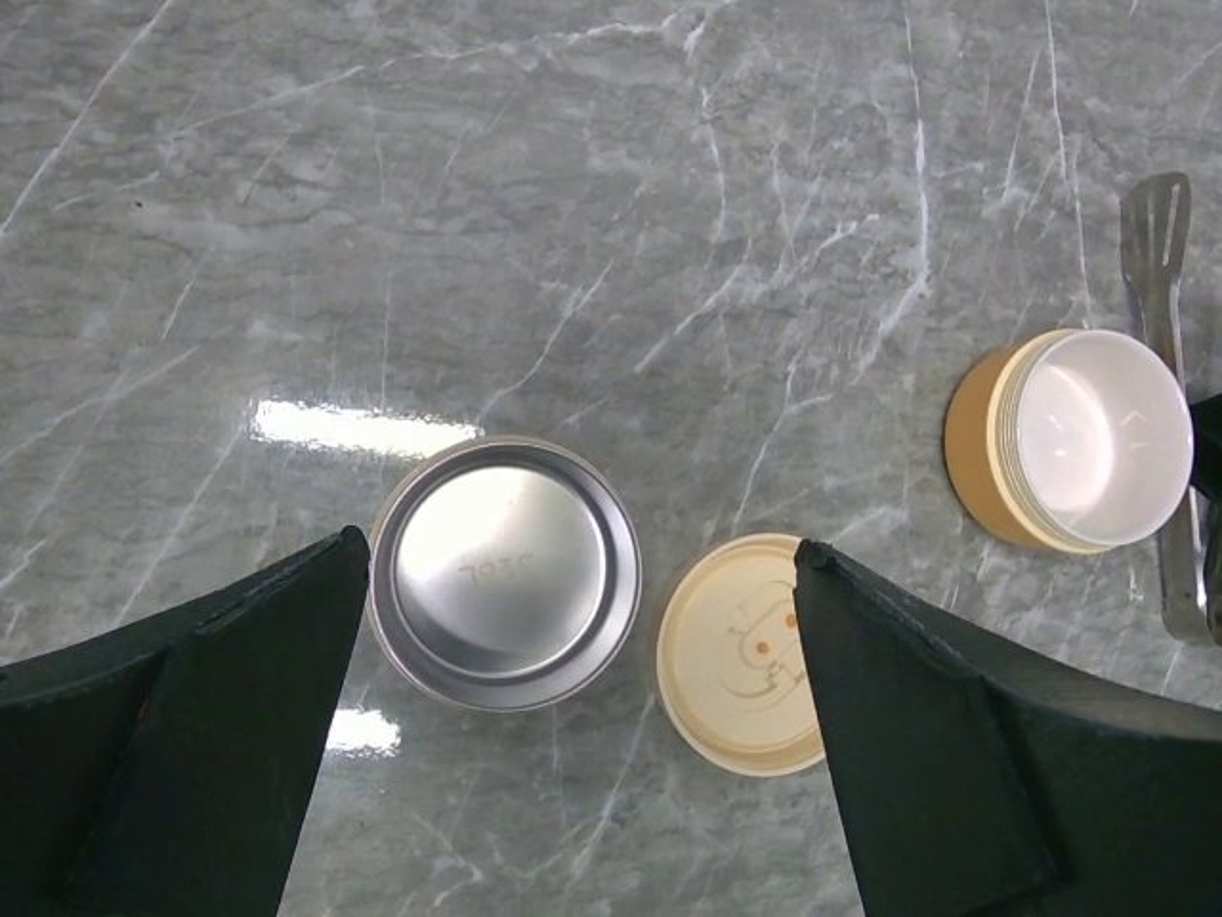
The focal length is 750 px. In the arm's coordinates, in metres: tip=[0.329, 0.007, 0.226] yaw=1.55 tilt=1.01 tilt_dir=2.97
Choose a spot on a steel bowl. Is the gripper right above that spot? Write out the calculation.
Steel bowl: at (506, 553)
Going straight down, the gripper lands at: (492, 549)
Gap right in the picture ≈ 0.006 m
Gap up in the picture ≈ -0.002 m
Picture right, in the arm's axes = (cos(yaw), sin(yaw)) = (cos(1.55), sin(1.55)) = (0.021, 1.000)
Picture up, in the arm's axes = (-sin(yaw), cos(yaw)) = (-1.000, 0.021)
Move = gap right · picture right + gap up · picture up = 0.006 · (0.021, 1.000) + (-0.002) · (-1.000, 0.021) = (0.002, 0.006) m
Goal = tip + move = (0.329, 0.007) + (0.002, 0.006) = (0.331, 0.013) m
Distance to move = √(0.002² + 0.006²) = 0.006 m
Lined up (within 0.02 m)? 0.006 < 0.02, so yes
